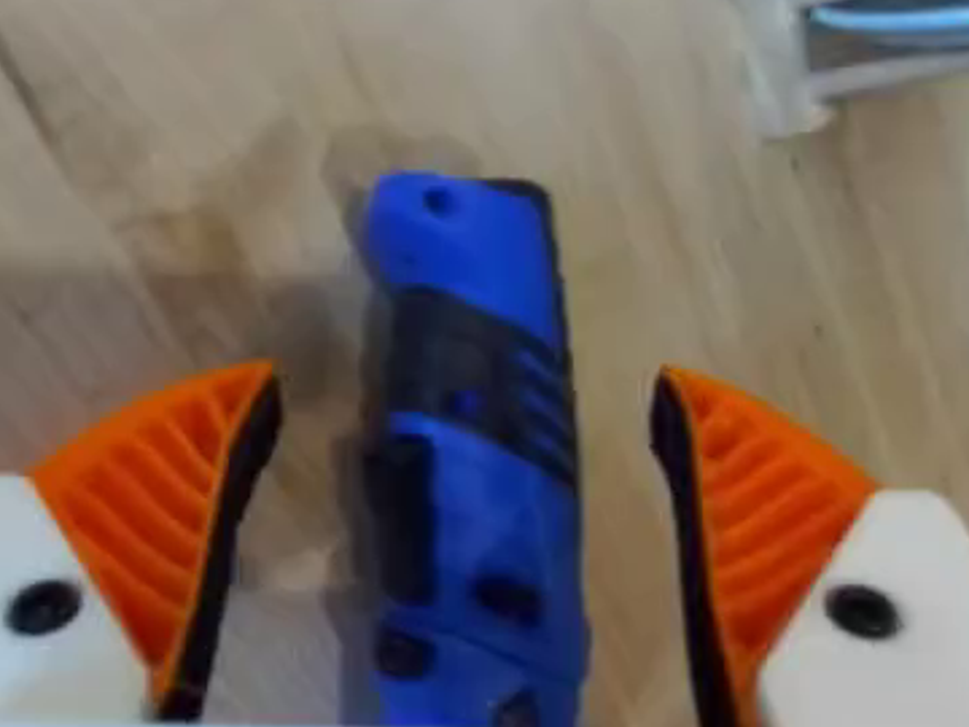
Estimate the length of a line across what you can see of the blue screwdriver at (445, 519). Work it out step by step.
True size ≈ 4.4 cm
Edges: (369, 523), (576, 514)
Size in pixels = √((576 − 369)² + (523 − 514)²) = 207 px
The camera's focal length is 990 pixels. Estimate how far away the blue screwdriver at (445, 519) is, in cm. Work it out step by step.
Distance from the camera = focal length × true size ÷ size in pixels = 990 × 4.4 ÷ 207 = 21.0 cm
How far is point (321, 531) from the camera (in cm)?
22.9
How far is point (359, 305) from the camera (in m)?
0.230
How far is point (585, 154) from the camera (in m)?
0.267
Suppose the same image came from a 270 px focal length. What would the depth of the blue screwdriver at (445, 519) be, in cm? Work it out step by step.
Distance from the camera = focal length × true size ÷ size in pixels = 270 × 4.4 ÷ 207 = 5.7 cm
